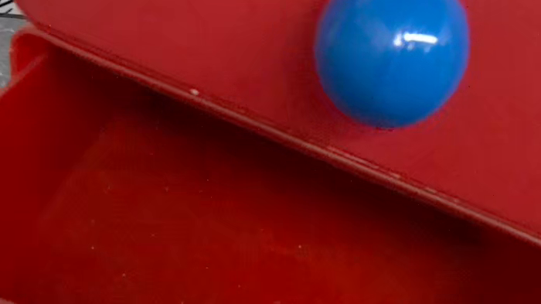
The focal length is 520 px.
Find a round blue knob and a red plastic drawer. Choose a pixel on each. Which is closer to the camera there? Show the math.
Round blue knob: pixel (391, 30), depth ≈ 9.1 cm
Red plastic drawer: pixel (118, 294), depth ≈ 16.2 cm
Compare the depths: 9.1 < 16.2
Answer: round blue knob
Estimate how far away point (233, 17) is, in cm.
11.5
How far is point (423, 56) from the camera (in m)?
0.092
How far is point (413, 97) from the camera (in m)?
0.094
